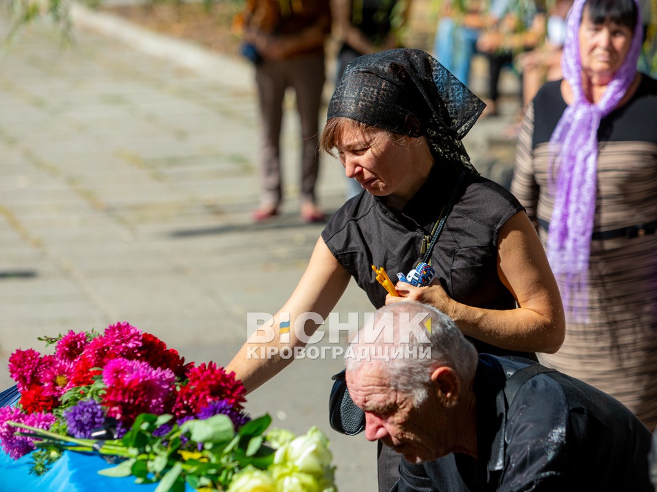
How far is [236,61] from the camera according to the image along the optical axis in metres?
25.4

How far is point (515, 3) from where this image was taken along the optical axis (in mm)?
10182

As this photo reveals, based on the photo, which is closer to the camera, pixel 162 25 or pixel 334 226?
pixel 334 226

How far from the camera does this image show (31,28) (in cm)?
3219

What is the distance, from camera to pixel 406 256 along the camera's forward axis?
4573 millimetres

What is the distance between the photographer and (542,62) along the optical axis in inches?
515

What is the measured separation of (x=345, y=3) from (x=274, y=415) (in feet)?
14.7

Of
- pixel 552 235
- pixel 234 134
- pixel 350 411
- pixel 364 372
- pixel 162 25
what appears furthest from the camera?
pixel 162 25

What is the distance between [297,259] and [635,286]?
6.22 metres

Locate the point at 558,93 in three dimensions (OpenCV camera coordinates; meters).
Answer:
(0.84, -0.56, 6.68)

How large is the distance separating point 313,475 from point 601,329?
3.36 meters

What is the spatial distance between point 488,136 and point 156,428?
14.0 m

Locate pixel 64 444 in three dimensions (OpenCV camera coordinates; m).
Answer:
(-0.53, 0.40, 3.71)

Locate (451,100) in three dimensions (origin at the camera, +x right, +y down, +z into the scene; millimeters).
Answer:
(296, -351, 4448)

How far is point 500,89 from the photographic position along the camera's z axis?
884 inches

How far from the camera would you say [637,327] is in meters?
6.49

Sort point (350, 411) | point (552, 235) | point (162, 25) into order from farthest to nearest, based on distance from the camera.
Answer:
point (162, 25)
point (552, 235)
point (350, 411)

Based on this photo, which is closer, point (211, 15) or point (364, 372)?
point (364, 372)

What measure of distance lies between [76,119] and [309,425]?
12476 millimetres

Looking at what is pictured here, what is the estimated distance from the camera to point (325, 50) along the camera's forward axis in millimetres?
13469

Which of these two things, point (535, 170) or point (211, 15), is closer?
point (535, 170)

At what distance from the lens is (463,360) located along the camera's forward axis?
149 inches

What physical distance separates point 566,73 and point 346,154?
2.27 m
